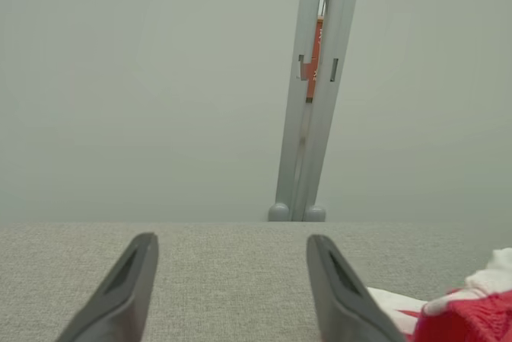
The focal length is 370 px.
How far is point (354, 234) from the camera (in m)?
0.382
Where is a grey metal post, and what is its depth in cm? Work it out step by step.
Position in the image: (308, 117)
Endpoints: (288, 89), (337, 96)
Apparent size = sqrt((337 - 288)**2 + (96 - 89)**2) = 49 px
Actual size ~ 8.0 cm
Depth = focal length * actual size / apparent size = 370 * 8.0 / 49 = 60.4 cm
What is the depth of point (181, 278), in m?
0.294
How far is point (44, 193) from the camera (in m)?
0.661
